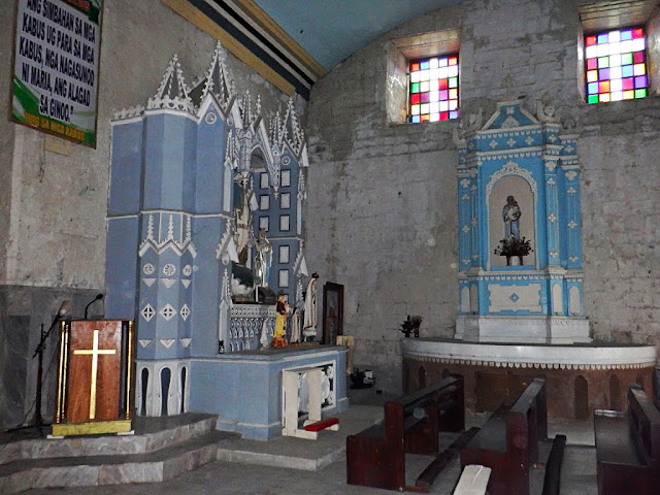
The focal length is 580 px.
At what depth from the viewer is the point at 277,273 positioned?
8859 millimetres

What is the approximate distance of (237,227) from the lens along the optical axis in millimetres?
7848

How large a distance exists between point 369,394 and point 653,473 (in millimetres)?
6214

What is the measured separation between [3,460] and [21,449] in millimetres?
183

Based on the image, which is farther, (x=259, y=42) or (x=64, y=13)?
(x=259, y=42)

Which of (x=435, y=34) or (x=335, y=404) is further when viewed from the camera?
(x=435, y=34)

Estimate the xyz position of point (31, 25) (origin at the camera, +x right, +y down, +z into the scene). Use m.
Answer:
(-3.11, -2.32, 6.05)

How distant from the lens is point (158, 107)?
654 cm

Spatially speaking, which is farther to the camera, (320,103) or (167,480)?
(320,103)

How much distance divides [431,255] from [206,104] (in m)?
5.71

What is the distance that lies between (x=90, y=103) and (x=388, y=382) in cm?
715

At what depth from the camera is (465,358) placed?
28.7 ft

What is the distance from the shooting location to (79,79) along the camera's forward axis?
659 centimetres

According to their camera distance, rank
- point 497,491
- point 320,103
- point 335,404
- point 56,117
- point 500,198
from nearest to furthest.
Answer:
1. point 497,491
2. point 56,117
3. point 335,404
4. point 500,198
5. point 320,103

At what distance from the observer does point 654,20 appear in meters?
10.2

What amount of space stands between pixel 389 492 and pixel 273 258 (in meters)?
4.75

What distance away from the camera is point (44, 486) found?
4.66 m

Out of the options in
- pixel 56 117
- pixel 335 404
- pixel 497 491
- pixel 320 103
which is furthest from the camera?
pixel 320 103

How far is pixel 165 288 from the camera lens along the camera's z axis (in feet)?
20.7

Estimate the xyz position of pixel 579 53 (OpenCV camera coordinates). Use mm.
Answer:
(4432, -3459, 10336)

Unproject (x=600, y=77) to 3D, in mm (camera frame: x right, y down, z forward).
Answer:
(4890, -3064, 10492)

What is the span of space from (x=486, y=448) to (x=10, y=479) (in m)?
3.66

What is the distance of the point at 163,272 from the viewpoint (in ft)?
20.7
